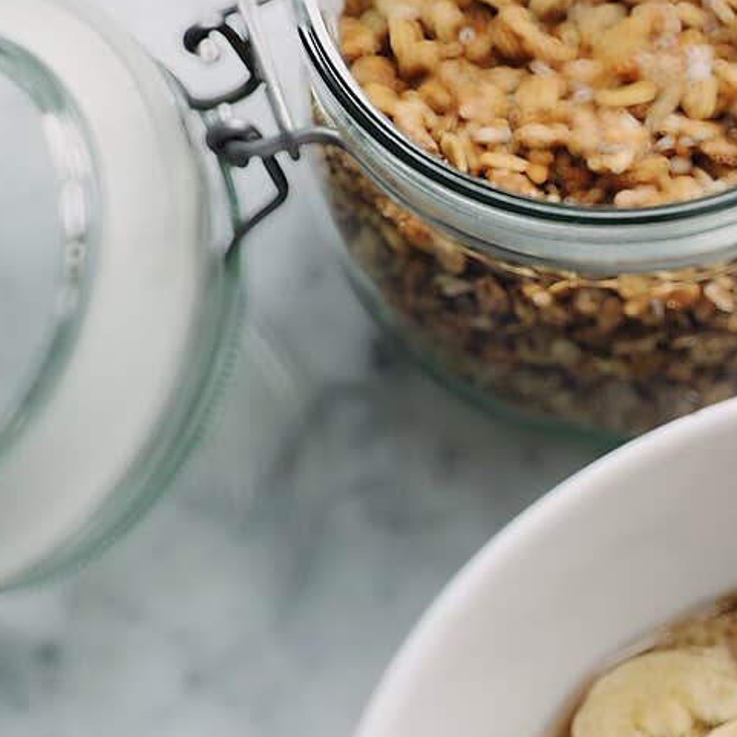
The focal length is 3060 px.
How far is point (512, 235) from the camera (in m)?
0.413
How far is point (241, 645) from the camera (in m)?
0.481
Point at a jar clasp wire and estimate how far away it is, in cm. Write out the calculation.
Pixel: (248, 81)
Edge pixels: (229, 6), (270, 213)
Apparent size = √((270 − 229)² + (213 − 6)²) = 211 px
True size ≈ 3.0 cm
Distance from the camera = focal length × true size / apparent size = 3060 × 3.0 / 211 = 43.5 cm
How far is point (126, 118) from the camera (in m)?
0.441
